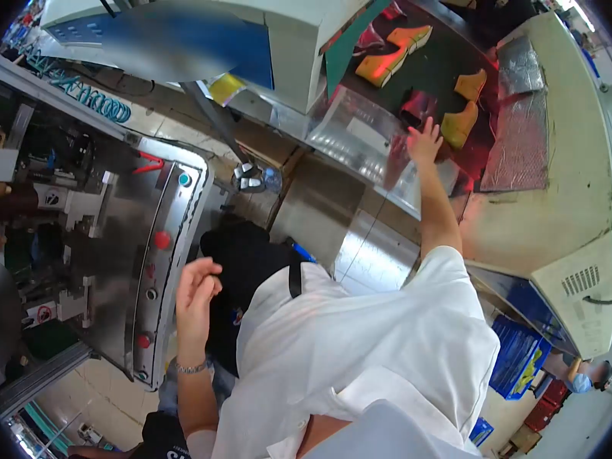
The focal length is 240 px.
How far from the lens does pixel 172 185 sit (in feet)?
1.566

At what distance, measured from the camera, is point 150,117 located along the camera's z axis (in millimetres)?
1271

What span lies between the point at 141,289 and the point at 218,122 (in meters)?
0.585

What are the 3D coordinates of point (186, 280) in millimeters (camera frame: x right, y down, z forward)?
(-172, 72, 301)

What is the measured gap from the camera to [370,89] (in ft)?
2.152

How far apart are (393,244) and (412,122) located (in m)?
0.989

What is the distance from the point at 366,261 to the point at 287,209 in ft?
1.977

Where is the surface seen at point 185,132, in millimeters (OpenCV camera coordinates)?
(-792, -638, 1312)

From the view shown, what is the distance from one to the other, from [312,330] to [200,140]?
1397mm

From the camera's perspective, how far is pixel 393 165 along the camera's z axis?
71.2 cm

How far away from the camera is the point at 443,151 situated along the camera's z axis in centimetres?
65.3

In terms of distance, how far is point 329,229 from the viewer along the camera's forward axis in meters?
1.413

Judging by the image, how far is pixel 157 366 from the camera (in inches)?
18.64

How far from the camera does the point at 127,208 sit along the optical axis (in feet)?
1.496

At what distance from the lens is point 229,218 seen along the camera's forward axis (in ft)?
3.626

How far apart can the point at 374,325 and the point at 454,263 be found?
0.523ft

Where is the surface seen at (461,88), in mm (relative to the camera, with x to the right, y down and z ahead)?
(632, -577, 673)
